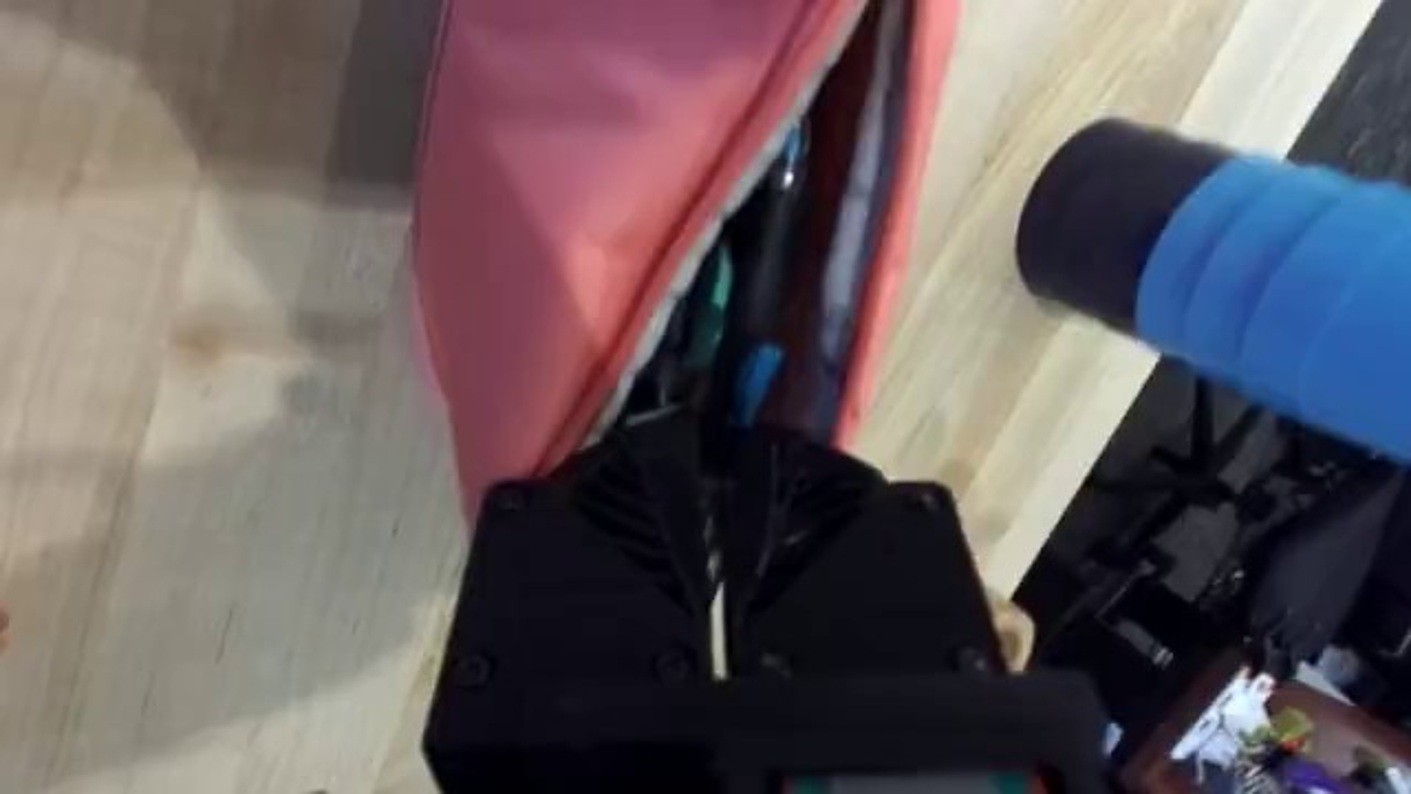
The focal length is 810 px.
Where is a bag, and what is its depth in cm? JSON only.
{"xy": [620, 109], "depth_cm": 14.6}
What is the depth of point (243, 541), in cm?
23.0
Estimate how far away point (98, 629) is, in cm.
22.3
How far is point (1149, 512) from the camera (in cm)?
228.1
